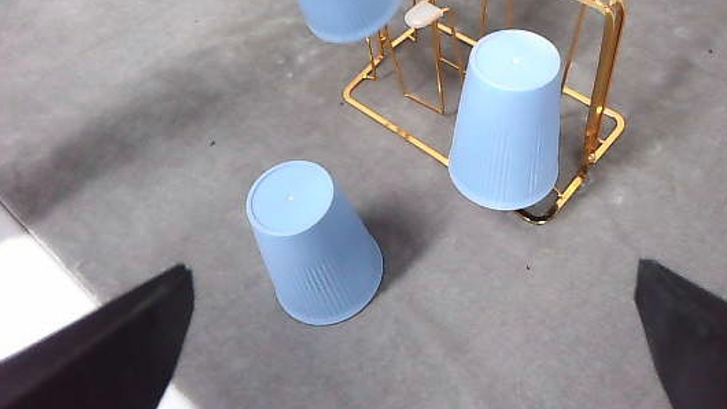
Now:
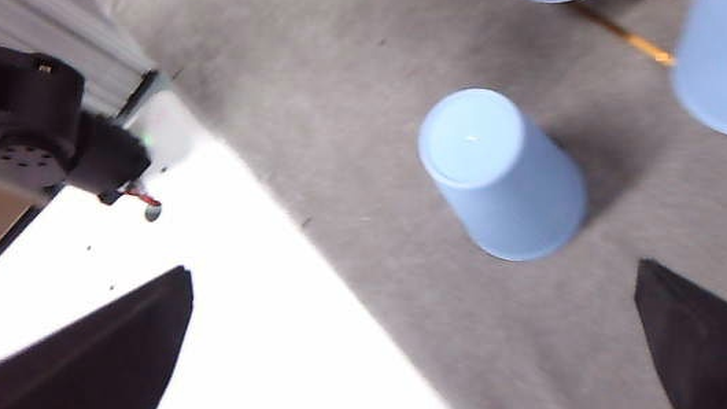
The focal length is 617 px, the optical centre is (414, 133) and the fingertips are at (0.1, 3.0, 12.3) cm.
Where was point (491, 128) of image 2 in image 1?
[307, 188]
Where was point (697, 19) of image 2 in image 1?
[460, 117]
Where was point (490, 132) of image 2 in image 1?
[307, 191]
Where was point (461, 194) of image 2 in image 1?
[278, 243]
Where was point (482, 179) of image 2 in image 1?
[298, 229]
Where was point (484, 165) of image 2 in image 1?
[301, 219]
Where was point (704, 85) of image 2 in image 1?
[466, 166]
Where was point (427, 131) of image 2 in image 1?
[252, 194]
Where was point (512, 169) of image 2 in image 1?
[325, 219]
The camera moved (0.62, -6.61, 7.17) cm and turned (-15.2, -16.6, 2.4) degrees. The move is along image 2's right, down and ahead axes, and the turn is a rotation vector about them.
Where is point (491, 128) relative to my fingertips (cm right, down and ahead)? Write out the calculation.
Same point in image 1: (307, 188)
Lens distortion: small
Without the rotation = (307, 188) rotated by (15.2, 16.6, -2.4) degrees = (487, 23)
Disparity in y = 23 − 128 = -105 px
Pixels from centre = 23 − 133 = -110 px
Depth = (focal length × move down − pixels from centre × move ahead) ÷ disparity = (617 × (-6.61) − (-110) × 7.17) ÷ (-105) = (-4078.37 − (-788.7)) ÷ (-105) = -3289.67 ÷ (-105) = 31.3 cm
Right of the camera = (x − centre x) × depth ÷ focal length = (491 − 414) × 31.3 ÷ 617 = 3.9 cm
Down from the camera = (y − centre y) × depth ÷ focal length = (128 − 133) × 31.3 ÷ 617 = -0.3 cm
From the fingertips = (right, down, depth) − fingertips = (3.9, -0.3, 31.3) − (0.1, 3.0, 12.3) = (3.8, -3.3, 19.0) cm
If I closed now, would that point be between the fingertips? no
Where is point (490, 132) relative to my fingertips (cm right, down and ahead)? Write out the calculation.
Same point in image 1: (307, 191)
Lens distortion: small
Without the rotation = (307, 191) rotated by (15.2, 16.6, -2.4) degrees = (487, 26)
Disparity in y = 26 − 132 = -106 px
Pixels from centre = 26 − 133 = -107 px
Depth = (focal length × move down − pixels from centre × move ahead) ÷ disparity = (617 × (-6.61) − (-107) × 7.17) ÷ (-106) = (-4078.37 − (-767.19)) ÷ (-106) = -3311.18 ÷ (-106) = 31.2 cm
Right of the camera = (x − centre x) × depth ÷ focal length = (490 − 414) × 31.2 ÷ 617 = 3.8 cm
Down from the camera = (y − centre y) × depth ÷ focal length = (132 − 133) × 31.2 ÷ 617 = -0.1 cm
From the fingertips = (right, down, depth) − fingertips = (3.8, -0.1, 31.2) − (0.1, 3.0, 12.3) = (3.7, -3.1, 18.9) cm
If I closed now, would that point be between the fingertips? no
